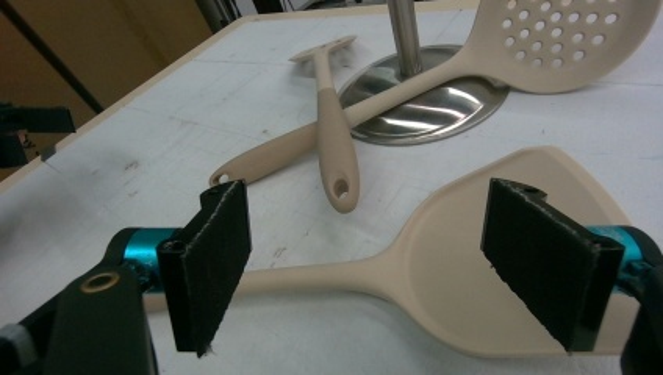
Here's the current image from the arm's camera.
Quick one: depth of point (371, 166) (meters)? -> 0.243 m
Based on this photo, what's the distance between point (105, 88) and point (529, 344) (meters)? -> 2.017 m
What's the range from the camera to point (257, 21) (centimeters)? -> 60.3 cm
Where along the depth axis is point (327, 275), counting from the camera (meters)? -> 0.182 m
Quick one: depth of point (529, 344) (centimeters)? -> 13.5 cm
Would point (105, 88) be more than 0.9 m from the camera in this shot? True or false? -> true
